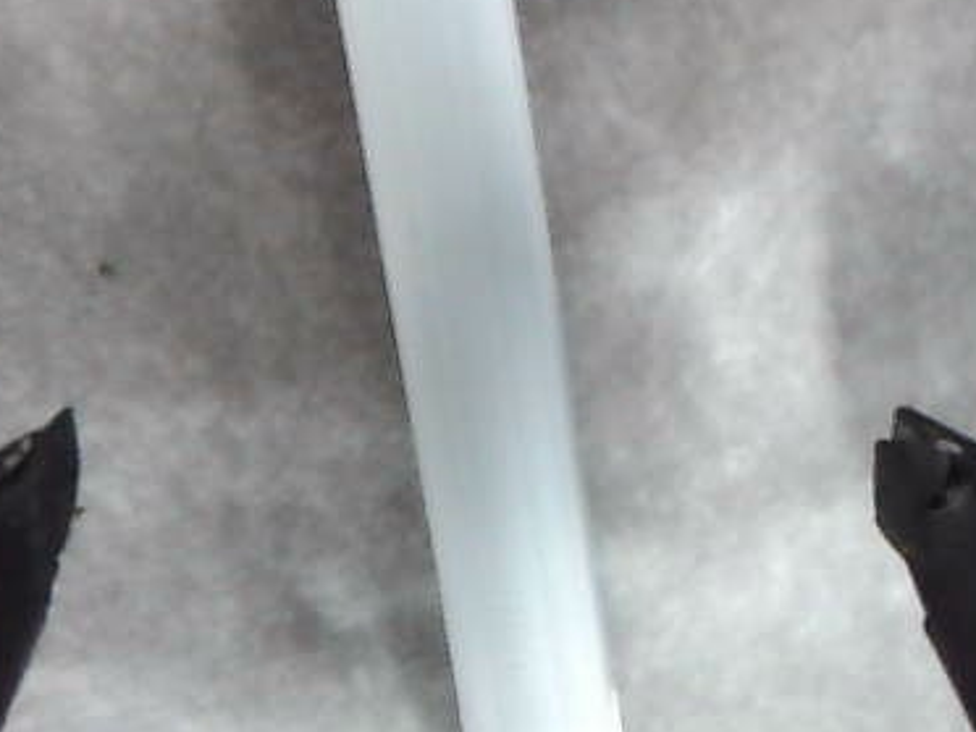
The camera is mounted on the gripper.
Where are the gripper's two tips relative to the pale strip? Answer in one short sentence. One tip is to the left of the pale strip and the other is to its right.
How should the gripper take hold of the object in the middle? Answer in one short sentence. Close the two jaws on its long left and right edges, turning slightly to match its tilt.
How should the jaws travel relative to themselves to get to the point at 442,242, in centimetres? 0.5 to the left; 2.2 up; 0.9 forward
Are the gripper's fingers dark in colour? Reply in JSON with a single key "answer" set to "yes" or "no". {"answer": "yes"}
